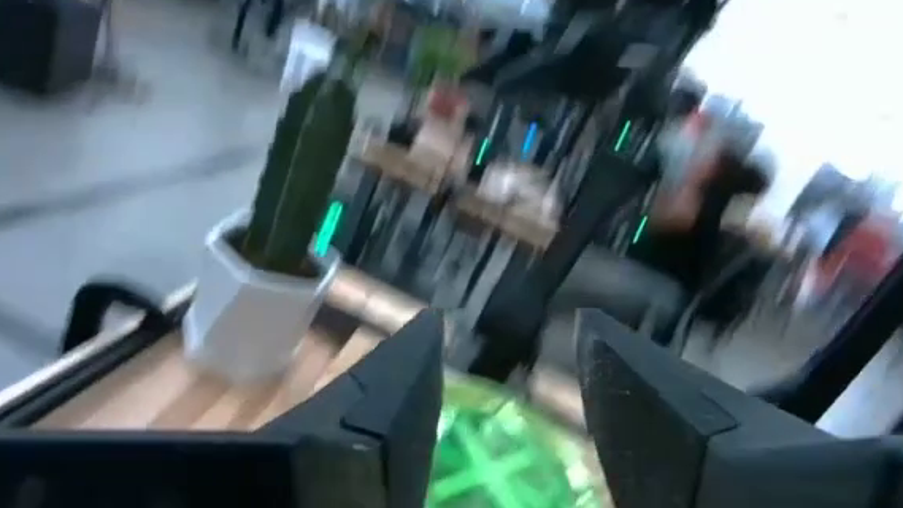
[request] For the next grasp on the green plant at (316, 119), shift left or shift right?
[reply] Left.
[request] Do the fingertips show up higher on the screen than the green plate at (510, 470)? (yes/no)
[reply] Yes.
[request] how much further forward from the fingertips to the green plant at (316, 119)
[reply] 406 mm.
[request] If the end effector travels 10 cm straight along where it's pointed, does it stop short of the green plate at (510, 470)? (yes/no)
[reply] Yes.
